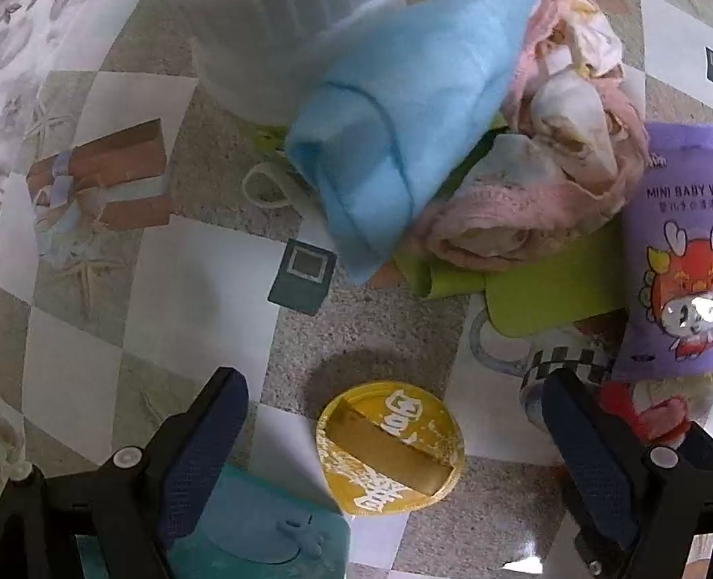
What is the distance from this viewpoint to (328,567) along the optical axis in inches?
4.16

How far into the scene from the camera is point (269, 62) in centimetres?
7.1

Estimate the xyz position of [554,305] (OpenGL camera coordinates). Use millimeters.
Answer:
(73, -7, -140)

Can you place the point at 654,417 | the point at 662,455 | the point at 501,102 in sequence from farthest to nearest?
the point at 654,417 → the point at 501,102 → the point at 662,455

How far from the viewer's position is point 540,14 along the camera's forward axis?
3.07 inches

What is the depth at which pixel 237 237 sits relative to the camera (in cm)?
15.2

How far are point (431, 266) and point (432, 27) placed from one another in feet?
0.282

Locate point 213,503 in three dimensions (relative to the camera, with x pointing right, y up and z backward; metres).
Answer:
(-0.048, -0.070, -0.117)

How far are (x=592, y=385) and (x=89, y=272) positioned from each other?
0.712 feet

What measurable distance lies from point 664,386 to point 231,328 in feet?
0.591

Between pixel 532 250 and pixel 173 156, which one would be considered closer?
pixel 532 250

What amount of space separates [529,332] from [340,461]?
81 millimetres

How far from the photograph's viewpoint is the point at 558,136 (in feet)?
0.279

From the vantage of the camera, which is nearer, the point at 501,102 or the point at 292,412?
the point at 501,102

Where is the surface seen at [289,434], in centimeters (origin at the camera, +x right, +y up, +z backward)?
(-2.6, -5.5, -14.9)

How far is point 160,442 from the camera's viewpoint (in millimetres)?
81

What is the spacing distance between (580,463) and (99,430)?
0.188 metres

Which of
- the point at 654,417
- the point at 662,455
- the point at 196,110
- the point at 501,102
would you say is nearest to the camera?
the point at 662,455

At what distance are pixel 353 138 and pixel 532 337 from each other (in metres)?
0.112

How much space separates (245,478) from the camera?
0.144 meters

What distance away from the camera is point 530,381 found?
142 millimetres

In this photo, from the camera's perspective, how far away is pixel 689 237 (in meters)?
0.106

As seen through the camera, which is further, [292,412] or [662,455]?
[292,412]
